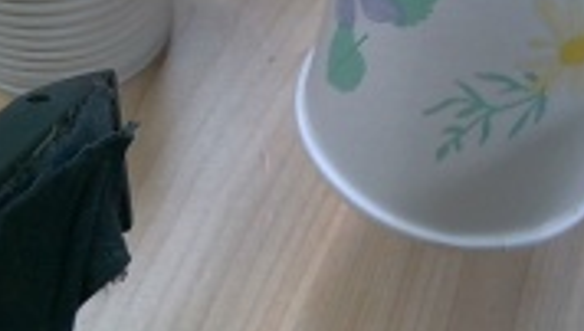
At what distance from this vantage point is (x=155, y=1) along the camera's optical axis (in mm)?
225

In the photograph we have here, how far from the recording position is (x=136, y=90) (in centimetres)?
24.0

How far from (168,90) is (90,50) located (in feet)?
0.10

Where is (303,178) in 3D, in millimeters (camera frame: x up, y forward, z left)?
(-4, 231, -4)

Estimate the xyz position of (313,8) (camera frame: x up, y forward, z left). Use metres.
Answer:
(0.059, 0.265, -0.008)

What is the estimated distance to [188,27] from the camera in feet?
0.83

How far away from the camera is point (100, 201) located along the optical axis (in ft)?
0.29

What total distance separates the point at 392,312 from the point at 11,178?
15.5 centimetres

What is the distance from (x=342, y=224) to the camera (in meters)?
0.23

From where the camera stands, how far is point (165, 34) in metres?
0.25

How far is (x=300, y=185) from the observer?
0.755 ft

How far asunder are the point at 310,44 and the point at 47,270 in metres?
0.19

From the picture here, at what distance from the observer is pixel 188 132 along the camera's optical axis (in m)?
0.23

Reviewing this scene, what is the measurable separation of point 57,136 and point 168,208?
14.0cm

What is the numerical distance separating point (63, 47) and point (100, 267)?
0.444 ft

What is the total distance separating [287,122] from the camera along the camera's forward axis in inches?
9.46

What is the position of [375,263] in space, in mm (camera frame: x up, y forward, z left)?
(-30, 220, -26)
